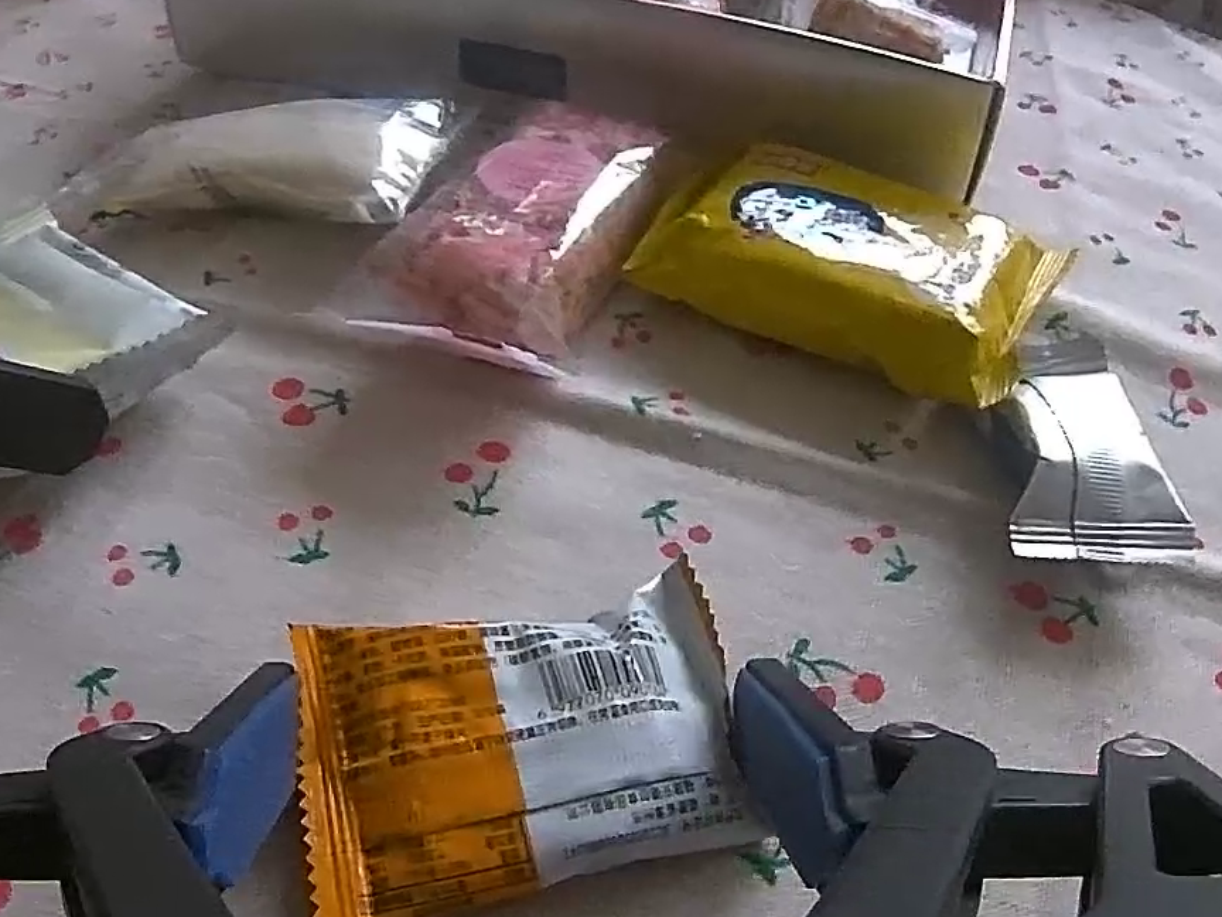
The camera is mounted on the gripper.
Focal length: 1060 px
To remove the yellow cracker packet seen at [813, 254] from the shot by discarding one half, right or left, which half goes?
Right

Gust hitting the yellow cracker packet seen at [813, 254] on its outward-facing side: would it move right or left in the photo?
Left

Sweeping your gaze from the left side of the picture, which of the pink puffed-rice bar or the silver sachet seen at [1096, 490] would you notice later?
The silver sachet

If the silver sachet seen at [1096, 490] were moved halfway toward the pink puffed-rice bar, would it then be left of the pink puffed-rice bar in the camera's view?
No

